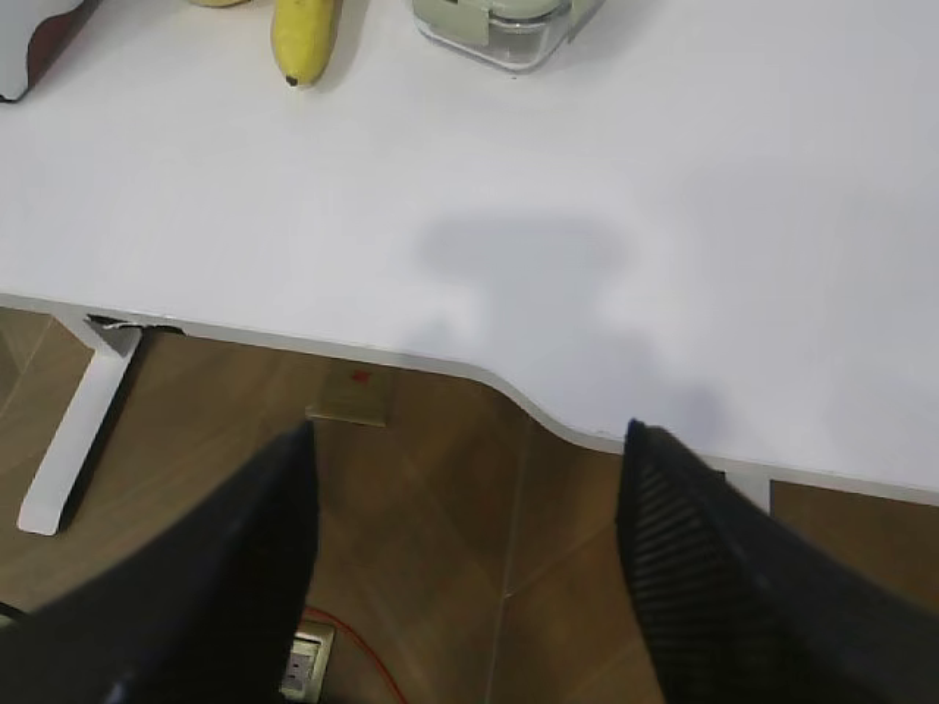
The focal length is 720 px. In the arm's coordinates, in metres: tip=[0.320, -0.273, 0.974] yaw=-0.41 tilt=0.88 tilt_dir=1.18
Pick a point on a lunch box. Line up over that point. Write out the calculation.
Lunch box: at (506, 27)
Where the gripper would land: (471, 653)
Error right in the picture ≈ 0.022 m
Error up in the picture ≈ 0.263 m
Picture right, in the arm's axes = (cos(yaw), sin(yaw)) = (cos(-0.41), sin(-0.41)) = (0.917, -0.399)
Picture up, in the arm's axes = (-sin(yaw), cos(yaw)) = (0.399, 0.917)
Move = error right × picture right + error up × picture up = 0.022 × (0.917, -0.399) + 0.263 × (0.399, 0.917) = (0.125, 0.232) m
New position = tip + move = (0.320, -0.273) + (0.125, 0.232) = (0.445, -0.041) m
Length of the move = √(0.125² + 0.232²) = 0.264 m
Already lined up (within 0.02 m)? 0.264 ≥ 0.02, so no
